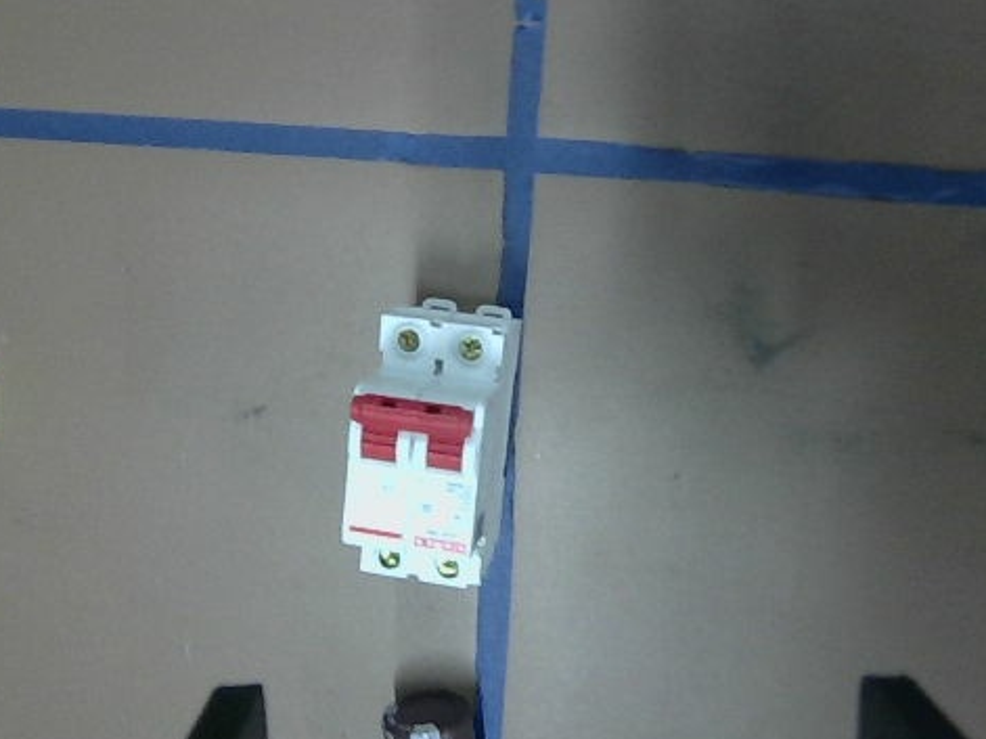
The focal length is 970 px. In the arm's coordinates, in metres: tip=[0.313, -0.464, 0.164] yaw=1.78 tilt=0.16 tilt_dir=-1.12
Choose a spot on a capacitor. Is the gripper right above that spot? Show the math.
Capacitor: at (428, 727)
Where the gripper would land: (591, 461)
Offset right in the image ~ -0.051 m
Offset up in the image ~ -0.082 m
Image right, in the arm's axes = (cos(yaw), sin(yaw)) = (cos(1.78), sin(1.78)) = (-0.208, 0.978)
Image up, in the arm's axes = (-sin(yaw), cos(yaw)) = (-0.978, -0.208)
Move = offset right * image right + offset up * image up = -0.051 * (-0.208, 0.978) + (-0.082) * (-0.978, -0.208) = (0.091, -0.033) m
New position = tip + move = (0.313, -0.464) + (0.091, -0.033) = (0.404, -0.497) m
Length of the move = sqrt(0.091**2 + (-0.033)**2) = 0.097 m
Lined up (within 0.02 m)? 0.097 >= 0.02, so no
